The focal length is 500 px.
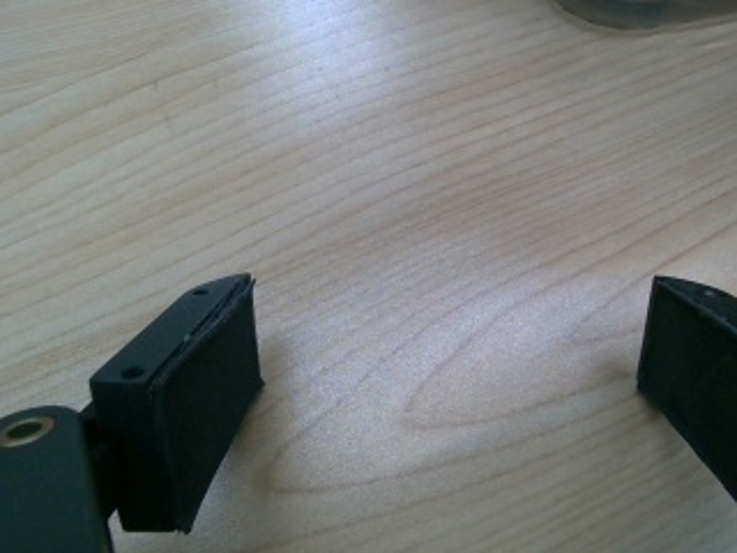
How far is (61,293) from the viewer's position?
0.116m

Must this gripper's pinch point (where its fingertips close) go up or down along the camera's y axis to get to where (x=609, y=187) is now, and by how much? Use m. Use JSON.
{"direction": "up", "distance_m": 0.029}

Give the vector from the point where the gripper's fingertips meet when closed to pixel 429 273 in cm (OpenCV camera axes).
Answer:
(-0.5, -0.7, 0.1)

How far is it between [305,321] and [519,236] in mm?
53

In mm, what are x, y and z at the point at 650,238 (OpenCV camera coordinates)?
(66, -9, 112)

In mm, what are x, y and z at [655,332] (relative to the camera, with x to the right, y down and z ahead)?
(49, 10, 82)

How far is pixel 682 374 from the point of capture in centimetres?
7.5

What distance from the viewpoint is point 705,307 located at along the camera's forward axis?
0.232 feet

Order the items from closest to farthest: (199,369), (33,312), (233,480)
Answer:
1. (199,369)
2. (233,480)
3. (33,312)

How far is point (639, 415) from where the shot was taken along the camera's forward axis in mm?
93

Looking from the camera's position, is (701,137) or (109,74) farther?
(109,74)

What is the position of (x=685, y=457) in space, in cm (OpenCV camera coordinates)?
(5.9, 3.4, 8.9)

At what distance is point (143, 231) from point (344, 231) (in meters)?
0.048

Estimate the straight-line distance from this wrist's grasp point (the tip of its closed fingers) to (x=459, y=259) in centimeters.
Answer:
1.1

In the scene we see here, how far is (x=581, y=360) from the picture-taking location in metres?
0.100

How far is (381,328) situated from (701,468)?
67 mm

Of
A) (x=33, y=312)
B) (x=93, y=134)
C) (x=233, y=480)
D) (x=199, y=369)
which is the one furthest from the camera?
(x=93, y=134)

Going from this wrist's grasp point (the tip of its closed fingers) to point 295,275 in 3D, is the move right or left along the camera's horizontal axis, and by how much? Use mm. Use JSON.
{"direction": "left", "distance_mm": 35}

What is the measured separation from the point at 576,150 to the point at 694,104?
0.040 meters

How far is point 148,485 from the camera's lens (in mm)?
64

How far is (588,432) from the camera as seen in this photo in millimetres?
93

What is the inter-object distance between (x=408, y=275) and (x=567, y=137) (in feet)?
0.195

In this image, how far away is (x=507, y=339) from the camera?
10.3cm

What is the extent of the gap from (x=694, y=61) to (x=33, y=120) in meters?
0.190

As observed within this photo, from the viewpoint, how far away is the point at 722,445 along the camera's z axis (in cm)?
6.7

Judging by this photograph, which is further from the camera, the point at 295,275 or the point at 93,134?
the point at 93,134
